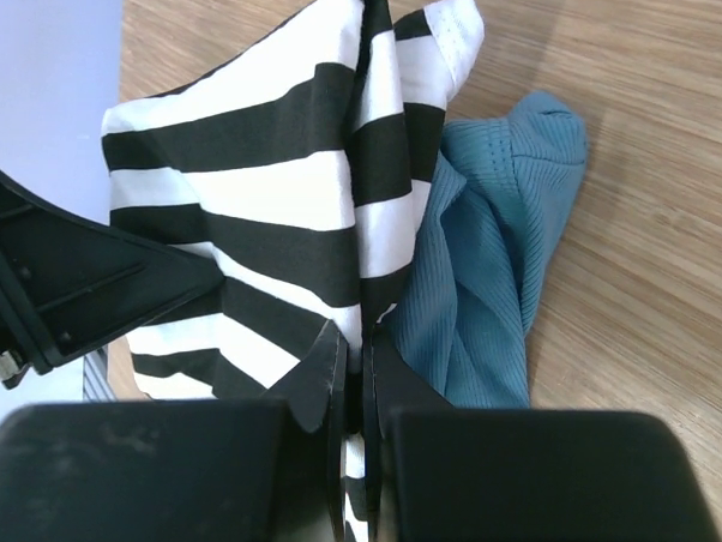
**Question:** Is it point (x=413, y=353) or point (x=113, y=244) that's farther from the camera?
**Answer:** point (x=113, y=244)

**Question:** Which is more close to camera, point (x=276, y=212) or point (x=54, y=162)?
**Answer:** point (x=276, y=212)

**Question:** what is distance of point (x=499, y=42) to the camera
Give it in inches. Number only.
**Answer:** 6.3

